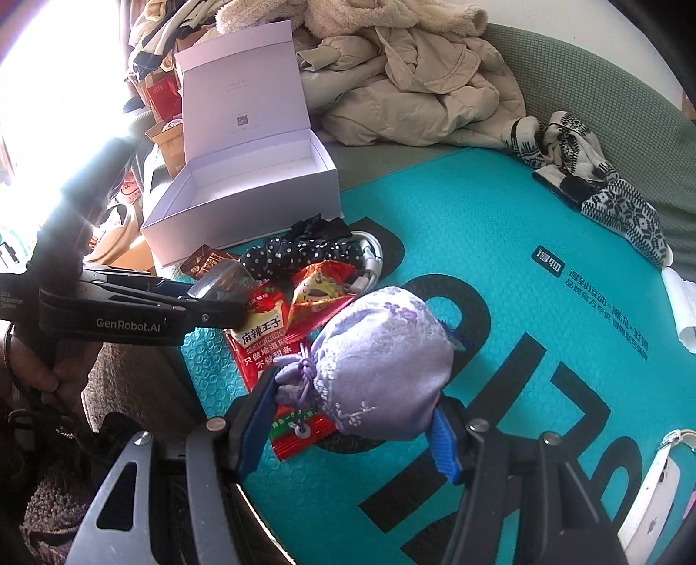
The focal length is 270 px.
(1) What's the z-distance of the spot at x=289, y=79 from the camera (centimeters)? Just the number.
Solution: 34.6
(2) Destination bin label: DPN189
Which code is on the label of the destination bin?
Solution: DPN189
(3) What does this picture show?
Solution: A gripper holds a small lilac pouch above a teal surface with snack packets, an open white box and piled clothes nearby, while another gripper reaches in from the left.
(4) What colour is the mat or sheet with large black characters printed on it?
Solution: Teal
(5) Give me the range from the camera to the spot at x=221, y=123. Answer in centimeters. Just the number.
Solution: 35.1
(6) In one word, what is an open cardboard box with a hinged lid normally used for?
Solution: Storage
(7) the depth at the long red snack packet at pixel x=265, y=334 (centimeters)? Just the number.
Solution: 18.7
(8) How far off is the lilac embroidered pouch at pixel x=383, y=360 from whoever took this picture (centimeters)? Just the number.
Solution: 9.3
